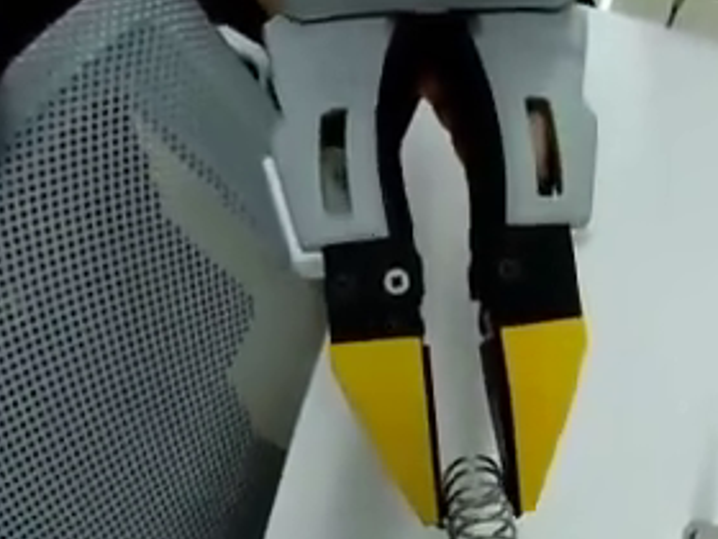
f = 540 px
[request] The point at (311, 435) further away than the point at (547, 16)?
[reply] yes
[request] quick q: the point at (657, 109) farther from cam than the point at (575, 409)?
[reply] yes
[request] Estimate how far the point at (378, 252) lies from the point at (580, 78) in the physical scene. (Unit: inches) Tell me briefly.
[reply] approx 2.6 inches
[request] Could you tell me how far apart the point at (311, 435) and the point at (547, 16) really are? (Unit: inches) Tell me briefly.
[reply] ~7.5 inches
